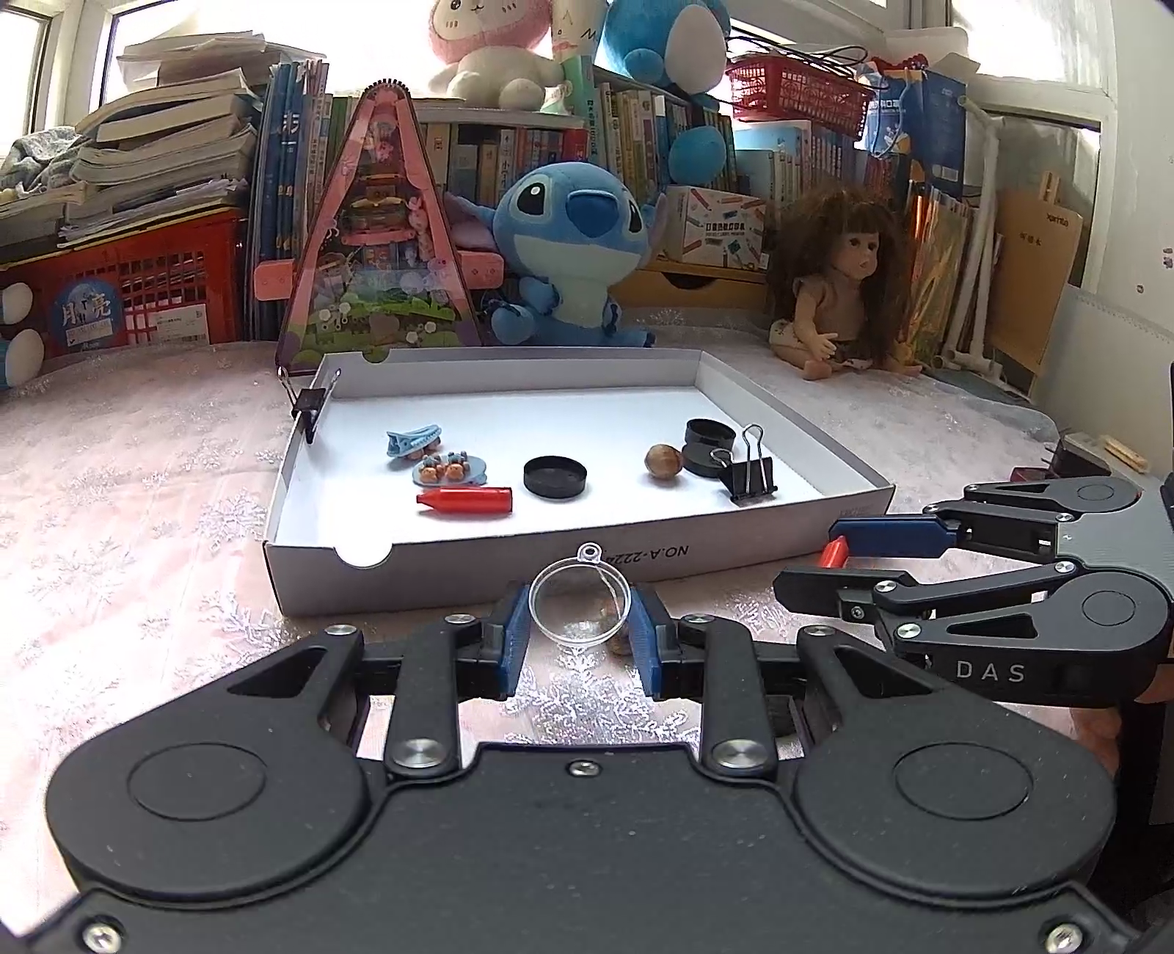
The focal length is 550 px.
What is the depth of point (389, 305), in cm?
42.6
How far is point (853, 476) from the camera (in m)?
0.292
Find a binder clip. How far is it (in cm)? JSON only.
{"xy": [748, 478], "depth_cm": 29.8}
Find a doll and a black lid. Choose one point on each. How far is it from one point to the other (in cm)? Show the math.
Doll: pixel (837, 276), depth ≈ 57.1 cm
Black lid: pixel (556, 478), depth ≈ 28.8 cm
Difference across the image ≈ 38.8 cm
Depth difference = 57.1 - 28.8 = 28.3 cm
Total distance = √(difference across the image² + depth difference²) = √(38.8² + 28.3²) = 48.0 cm
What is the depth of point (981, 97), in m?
0.585
